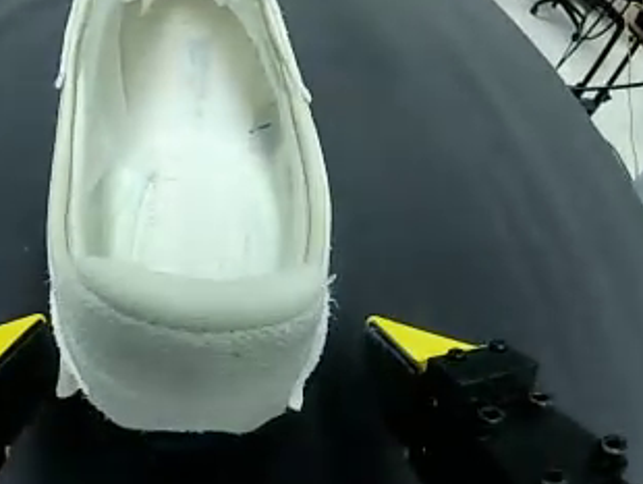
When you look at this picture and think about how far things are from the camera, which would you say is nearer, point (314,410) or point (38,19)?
Point (314,410) is closest.
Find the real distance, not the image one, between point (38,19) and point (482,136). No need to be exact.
~13 inches
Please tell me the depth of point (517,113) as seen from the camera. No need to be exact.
It's 13 inches away.
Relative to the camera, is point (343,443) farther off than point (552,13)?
No
